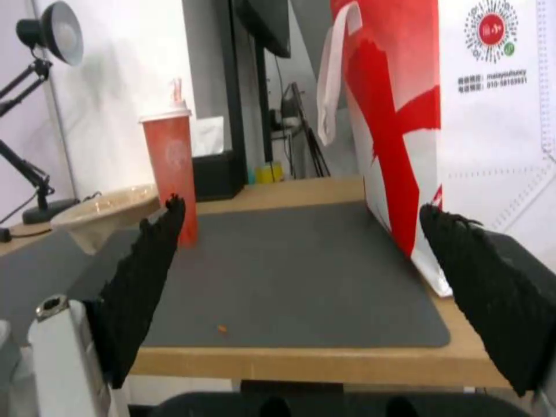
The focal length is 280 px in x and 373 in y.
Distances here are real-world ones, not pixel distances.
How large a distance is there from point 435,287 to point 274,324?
0.536 ft

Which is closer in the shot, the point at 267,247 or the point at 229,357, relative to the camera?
the point at 229,357

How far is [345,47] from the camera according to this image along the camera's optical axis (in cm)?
34.7

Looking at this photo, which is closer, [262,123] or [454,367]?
[454,367]

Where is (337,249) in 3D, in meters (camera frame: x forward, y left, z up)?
(0.412, -0.086, -0.047)

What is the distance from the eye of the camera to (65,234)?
676mm

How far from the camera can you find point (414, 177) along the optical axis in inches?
11.10

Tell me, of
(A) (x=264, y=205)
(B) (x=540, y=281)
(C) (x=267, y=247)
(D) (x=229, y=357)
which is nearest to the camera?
(B) (x=540, y=281)

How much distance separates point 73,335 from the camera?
6.3cm

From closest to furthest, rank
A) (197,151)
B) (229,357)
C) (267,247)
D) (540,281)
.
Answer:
(540,281) < (229,357) < (267,247) < (197,151)

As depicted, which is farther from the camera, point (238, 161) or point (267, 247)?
point (238, 161)

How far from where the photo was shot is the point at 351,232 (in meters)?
0.45

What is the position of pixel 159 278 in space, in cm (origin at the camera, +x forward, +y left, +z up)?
(9.9, 4.2, -1.9)

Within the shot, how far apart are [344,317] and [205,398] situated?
0.25 m

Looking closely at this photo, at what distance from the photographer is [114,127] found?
98.3 cm

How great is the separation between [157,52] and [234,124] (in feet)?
0.98

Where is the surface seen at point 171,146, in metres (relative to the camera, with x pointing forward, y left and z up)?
(0.473, 0.181, 0.077)

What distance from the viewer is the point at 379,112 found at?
31.6 centimetres

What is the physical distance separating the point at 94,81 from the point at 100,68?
44mm

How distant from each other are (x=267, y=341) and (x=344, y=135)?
2.61m

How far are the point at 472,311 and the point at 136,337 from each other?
108mm

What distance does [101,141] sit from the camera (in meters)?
1.00

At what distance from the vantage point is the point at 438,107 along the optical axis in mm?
254
